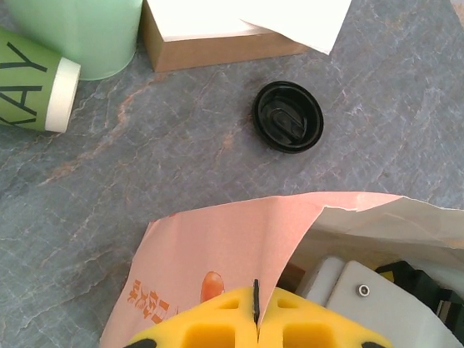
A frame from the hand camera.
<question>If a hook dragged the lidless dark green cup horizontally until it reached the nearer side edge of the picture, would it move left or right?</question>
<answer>left</answer>
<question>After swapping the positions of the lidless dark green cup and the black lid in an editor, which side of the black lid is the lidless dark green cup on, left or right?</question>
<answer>right</answer>
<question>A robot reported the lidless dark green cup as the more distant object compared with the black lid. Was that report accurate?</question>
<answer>no</answer>
